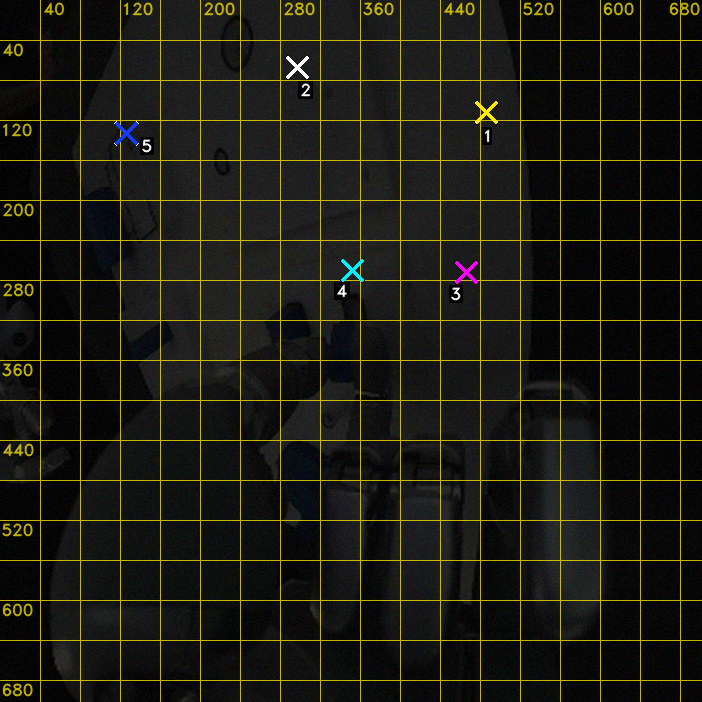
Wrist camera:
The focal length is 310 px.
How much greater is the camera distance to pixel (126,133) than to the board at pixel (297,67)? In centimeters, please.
4.5cm.
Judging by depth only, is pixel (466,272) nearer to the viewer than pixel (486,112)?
No.
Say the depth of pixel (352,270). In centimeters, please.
13.5cm.
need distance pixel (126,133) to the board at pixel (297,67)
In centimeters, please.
13.4cm.
